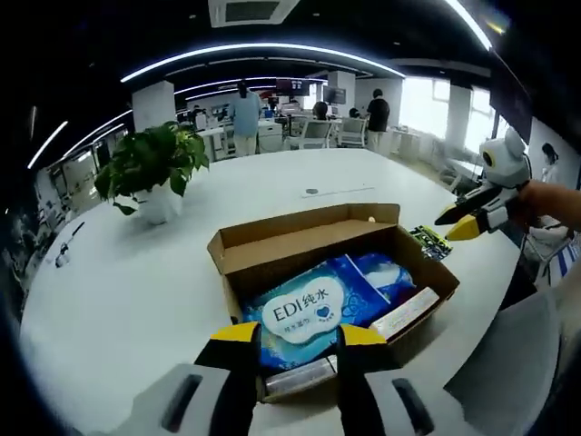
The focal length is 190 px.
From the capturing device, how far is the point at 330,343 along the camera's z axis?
19.9cm

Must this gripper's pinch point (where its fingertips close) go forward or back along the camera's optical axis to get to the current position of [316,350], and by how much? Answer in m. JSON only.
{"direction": "forward", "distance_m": 0.074}

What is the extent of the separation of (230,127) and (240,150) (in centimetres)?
40.3

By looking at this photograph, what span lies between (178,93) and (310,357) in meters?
7.001

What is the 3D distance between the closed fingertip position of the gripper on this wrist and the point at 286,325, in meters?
0.113

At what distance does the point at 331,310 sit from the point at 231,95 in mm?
6868

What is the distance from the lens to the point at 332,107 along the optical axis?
9.968 ft

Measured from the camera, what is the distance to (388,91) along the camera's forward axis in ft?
12.482

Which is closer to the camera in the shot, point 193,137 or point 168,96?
point 193,137

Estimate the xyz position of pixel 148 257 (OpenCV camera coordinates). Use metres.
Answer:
(-0.368, 0.051, 0.357)

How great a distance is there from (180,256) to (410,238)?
0.460 meters

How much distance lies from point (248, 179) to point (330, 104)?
131.95 inches

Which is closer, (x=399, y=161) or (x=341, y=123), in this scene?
(x=341, y=123)

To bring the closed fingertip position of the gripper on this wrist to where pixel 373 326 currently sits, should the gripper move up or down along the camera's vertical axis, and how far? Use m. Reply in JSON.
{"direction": "down", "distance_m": 0.053}

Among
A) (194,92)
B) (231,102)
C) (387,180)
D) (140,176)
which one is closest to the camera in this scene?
(140,176)

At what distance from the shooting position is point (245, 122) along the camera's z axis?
2.245 meters

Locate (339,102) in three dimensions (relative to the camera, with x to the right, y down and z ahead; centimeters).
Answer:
(75.3, -257.7, 296.0)

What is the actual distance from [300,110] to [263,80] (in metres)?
3.623

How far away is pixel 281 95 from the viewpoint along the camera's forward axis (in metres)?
2.449

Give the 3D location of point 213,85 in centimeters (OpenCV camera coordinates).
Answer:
(-272.4, -477.3, 419.0)

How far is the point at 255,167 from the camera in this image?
2.660ft

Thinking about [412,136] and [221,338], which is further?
[412,136]

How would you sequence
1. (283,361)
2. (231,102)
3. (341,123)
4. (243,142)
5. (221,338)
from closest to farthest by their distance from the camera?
1. (221,338)
2. (283,361)
3. (231,102)
4. (243,142)
5. (341,123)

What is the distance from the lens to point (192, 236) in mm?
421

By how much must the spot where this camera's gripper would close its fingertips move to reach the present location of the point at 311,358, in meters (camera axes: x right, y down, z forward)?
(0.017, 0.094, 0.070)

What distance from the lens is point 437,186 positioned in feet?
2.409

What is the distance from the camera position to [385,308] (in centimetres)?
21.1
